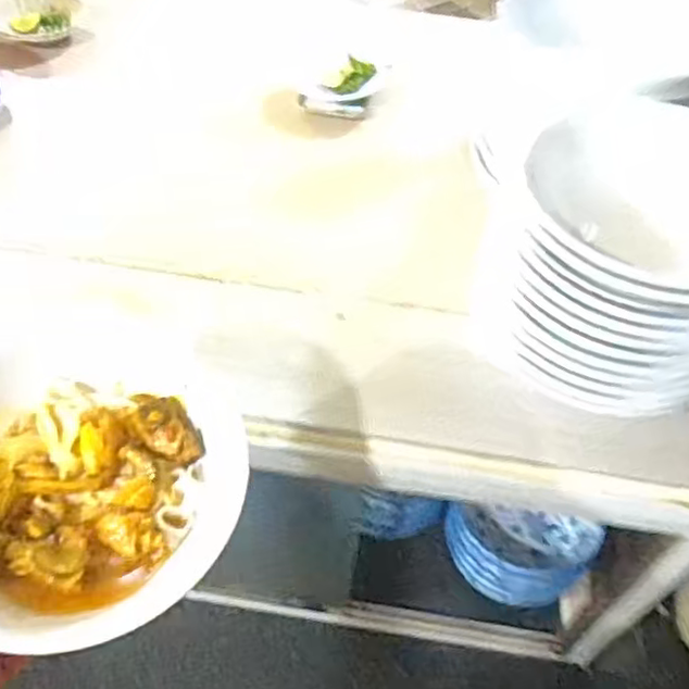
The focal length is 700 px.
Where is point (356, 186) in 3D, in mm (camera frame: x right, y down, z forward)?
(13, -168, 747)

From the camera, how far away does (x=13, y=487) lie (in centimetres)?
41.1

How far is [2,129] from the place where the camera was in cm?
82.5

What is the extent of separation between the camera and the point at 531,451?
1.927 ft

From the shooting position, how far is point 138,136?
855mm

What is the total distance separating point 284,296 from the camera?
0.672 m

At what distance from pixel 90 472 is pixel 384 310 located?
319mm

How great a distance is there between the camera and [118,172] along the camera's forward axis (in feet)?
2.684

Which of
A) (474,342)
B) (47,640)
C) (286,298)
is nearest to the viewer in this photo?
(47,640)

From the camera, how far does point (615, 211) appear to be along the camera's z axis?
55.9 cm

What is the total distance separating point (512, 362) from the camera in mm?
588

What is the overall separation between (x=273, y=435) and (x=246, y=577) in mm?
369

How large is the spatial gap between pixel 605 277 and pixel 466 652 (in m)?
0.520

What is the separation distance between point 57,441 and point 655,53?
604 mm

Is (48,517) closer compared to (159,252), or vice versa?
(48,517)

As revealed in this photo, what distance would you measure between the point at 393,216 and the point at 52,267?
335mm

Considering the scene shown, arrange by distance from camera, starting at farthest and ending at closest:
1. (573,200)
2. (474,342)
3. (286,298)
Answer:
1. (286,298)
2. (474,342)
3. (573,200)

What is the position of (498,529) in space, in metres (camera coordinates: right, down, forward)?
(0.188, 0.226, 0.856)

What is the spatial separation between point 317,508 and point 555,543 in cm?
29.1

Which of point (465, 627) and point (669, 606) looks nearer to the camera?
point (669, 606)

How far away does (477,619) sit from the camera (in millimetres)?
866

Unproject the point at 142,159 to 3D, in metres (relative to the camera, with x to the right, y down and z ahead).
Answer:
(-0.241, -0.221, 0.838)

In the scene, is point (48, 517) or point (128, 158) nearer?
point (48, 517)
